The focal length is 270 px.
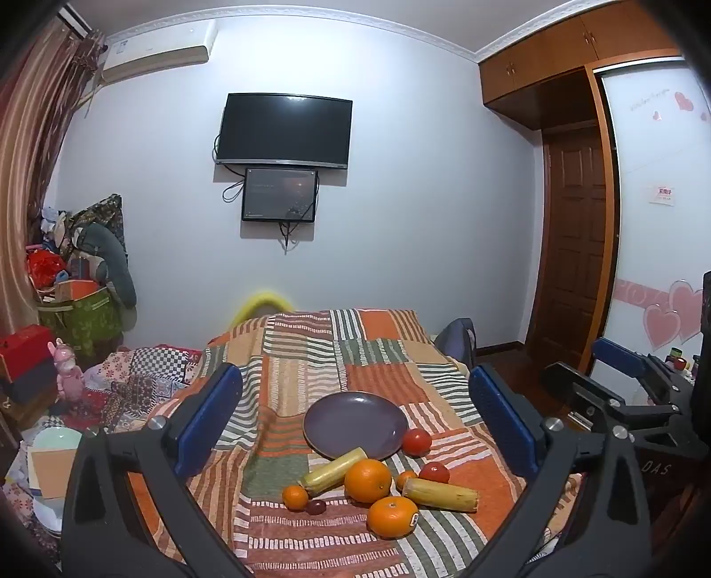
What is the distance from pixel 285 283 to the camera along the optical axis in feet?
4.983

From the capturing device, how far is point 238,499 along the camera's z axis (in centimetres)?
25.9

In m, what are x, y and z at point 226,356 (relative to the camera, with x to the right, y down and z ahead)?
(-0.352, 0.188, 0.667)

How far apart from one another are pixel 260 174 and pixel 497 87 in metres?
1.775

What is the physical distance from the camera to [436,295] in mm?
1817

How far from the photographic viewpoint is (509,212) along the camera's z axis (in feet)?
6.118

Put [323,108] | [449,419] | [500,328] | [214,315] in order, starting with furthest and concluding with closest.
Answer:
[500,328], [214,315], [323,108], [449,419]

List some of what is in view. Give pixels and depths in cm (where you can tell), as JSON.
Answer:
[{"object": "empty purple plate", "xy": [353, 423], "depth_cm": 47.7}, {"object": "wooden door", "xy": [573, 248], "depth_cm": 160.3}, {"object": "striped patchwork cloth", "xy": [311, 351], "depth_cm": 71.9}, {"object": "sticker", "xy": [414, 519]}, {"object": "dark grape", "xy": [315, 507], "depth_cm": 27.4}]

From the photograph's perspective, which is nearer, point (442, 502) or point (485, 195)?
point (442, 502)

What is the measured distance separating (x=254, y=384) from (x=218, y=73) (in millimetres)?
1724

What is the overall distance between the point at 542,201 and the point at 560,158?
43.3 centimetres

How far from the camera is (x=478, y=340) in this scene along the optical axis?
2.037 m

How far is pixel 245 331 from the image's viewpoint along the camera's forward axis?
0.741 metres

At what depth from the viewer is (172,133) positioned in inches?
44.42

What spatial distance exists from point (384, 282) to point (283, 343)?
1060 mm

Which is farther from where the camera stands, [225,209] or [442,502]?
[225,209]

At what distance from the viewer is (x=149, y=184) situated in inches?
45.53

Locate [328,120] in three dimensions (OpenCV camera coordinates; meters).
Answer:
(-0.156, -0.926, 1.317)
